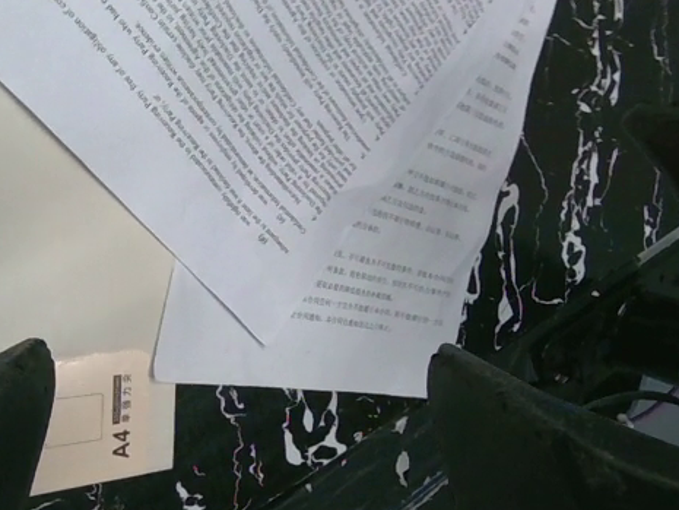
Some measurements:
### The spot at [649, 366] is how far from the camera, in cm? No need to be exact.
About 49 centimetres

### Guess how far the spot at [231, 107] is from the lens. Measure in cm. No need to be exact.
About 28 centimetres

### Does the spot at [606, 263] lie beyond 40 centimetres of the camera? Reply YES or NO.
YES

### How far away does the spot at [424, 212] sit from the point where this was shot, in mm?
About 372 millimetres

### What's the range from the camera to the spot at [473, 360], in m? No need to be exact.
About 0.13 metres

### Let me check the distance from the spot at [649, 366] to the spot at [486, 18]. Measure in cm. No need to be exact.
About 29 centimetres

